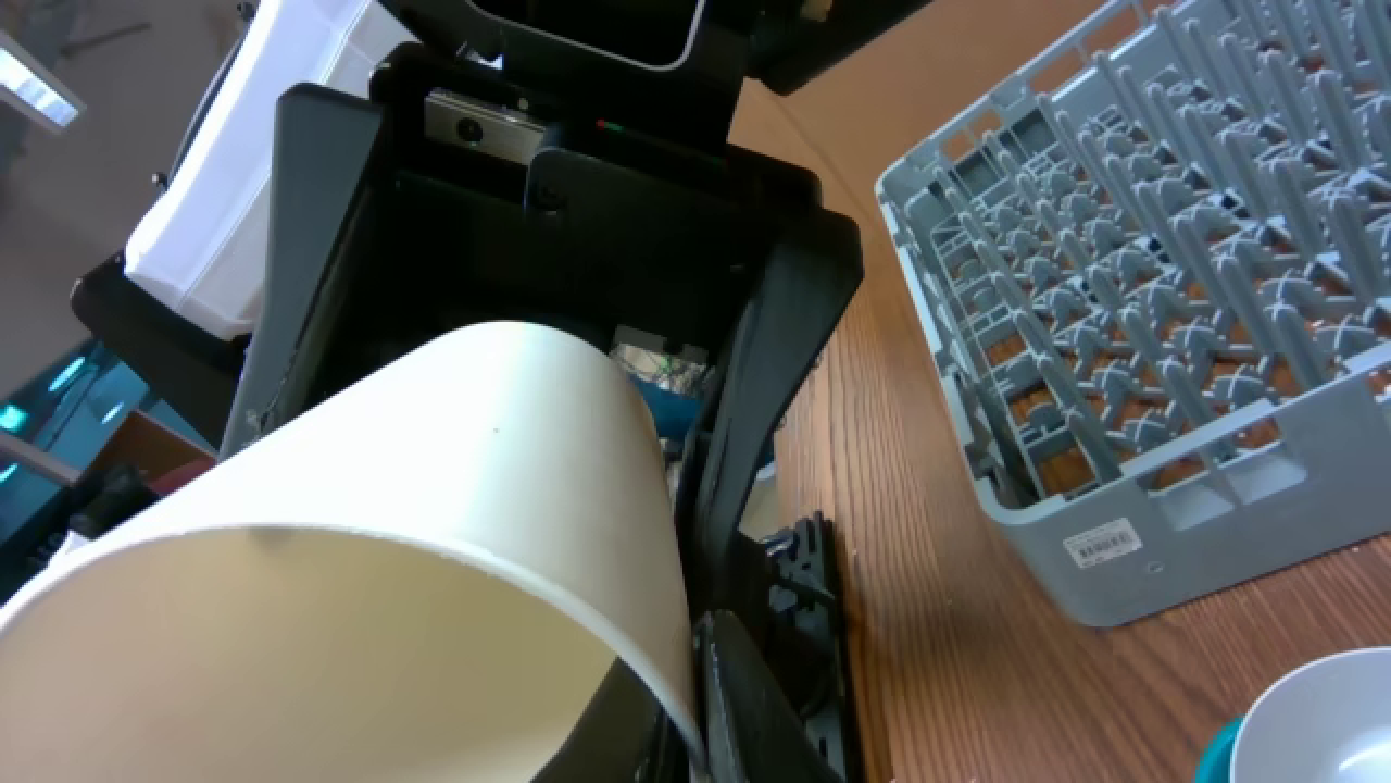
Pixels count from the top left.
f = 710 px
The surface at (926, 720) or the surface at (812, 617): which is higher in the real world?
The surface at (812, 617).
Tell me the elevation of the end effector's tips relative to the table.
0.346 meters.
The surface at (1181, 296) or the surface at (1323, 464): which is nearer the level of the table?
The surface at (1181, 296).
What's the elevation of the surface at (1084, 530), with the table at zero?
0.083 meters.
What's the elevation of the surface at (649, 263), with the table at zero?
0.365 meters.
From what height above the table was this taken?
0.406 meters.
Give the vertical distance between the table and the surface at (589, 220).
0.381 meters.
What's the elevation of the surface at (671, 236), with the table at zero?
0.367 meters.
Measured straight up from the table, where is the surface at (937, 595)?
0.000 meters.
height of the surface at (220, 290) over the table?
0.441 meters.
